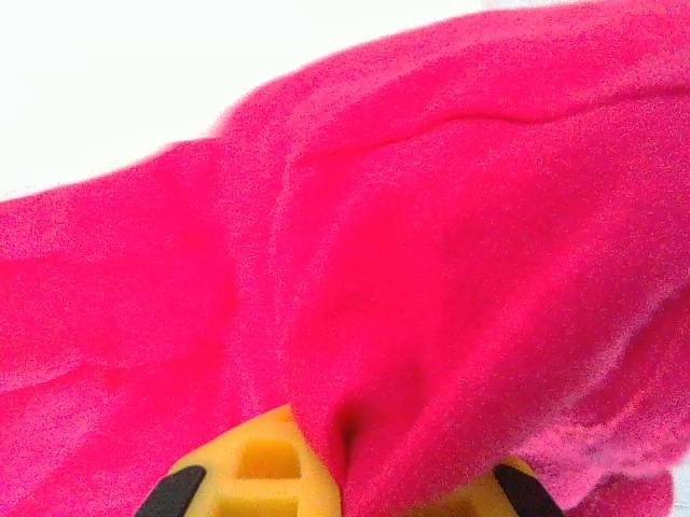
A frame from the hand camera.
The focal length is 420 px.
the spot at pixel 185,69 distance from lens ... 22.2 centimeters
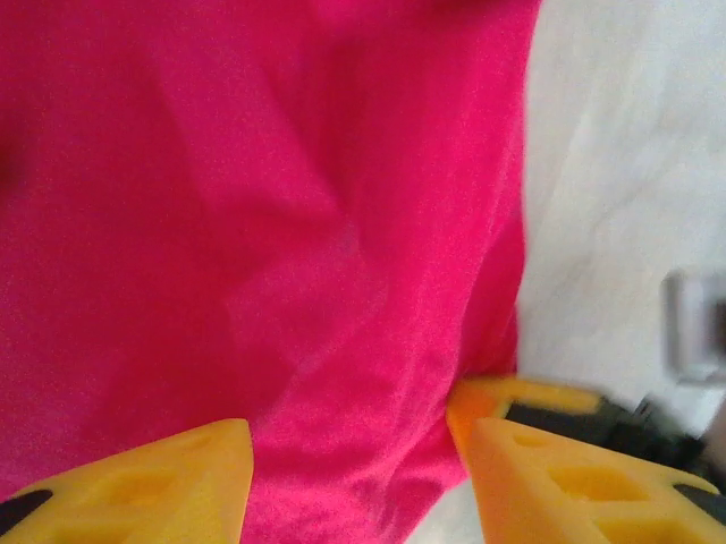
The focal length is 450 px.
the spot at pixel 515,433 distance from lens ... 8.2 centimeters
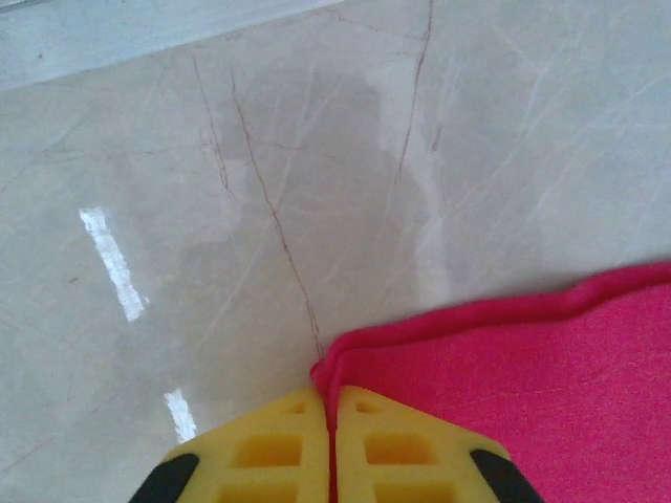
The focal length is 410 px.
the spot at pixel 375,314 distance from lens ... 8.8 centimeters
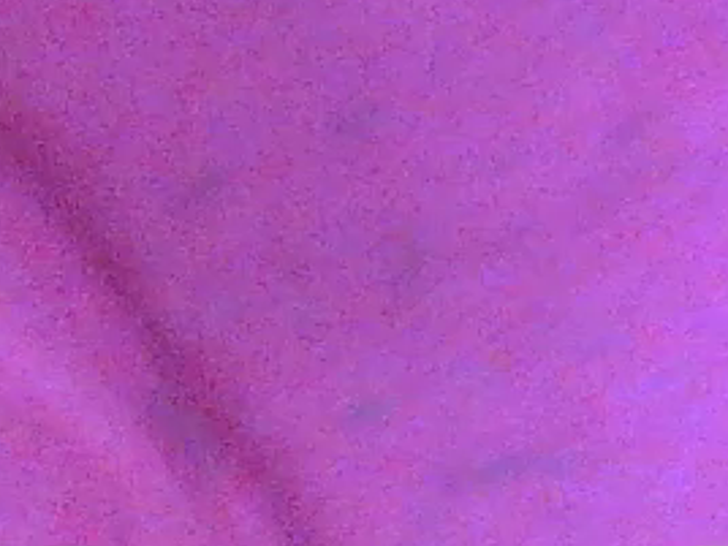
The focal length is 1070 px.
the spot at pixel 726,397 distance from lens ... 15.1 centimeters
